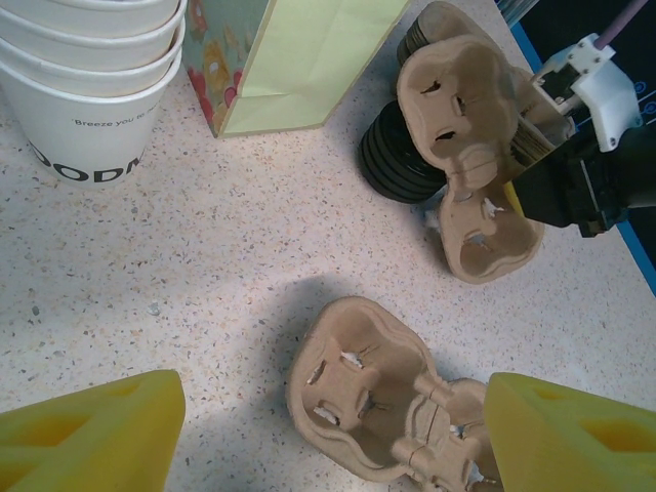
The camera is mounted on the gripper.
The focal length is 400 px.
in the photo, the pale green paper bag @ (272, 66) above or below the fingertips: above
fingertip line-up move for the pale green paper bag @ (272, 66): 4.4 cm left / 5.9 cm up
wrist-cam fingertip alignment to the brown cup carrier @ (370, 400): 2.8 cm right / 16.8 cm down
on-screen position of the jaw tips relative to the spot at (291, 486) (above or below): above
